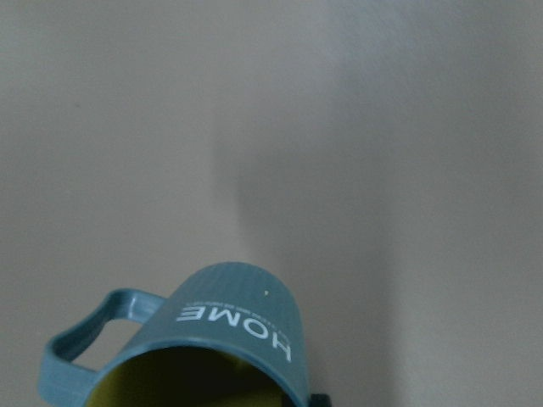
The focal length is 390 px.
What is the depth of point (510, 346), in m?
0.304
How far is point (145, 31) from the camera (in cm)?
40.2
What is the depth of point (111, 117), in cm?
40.9
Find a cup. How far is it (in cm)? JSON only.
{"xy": [219, 343], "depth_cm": 12.7}
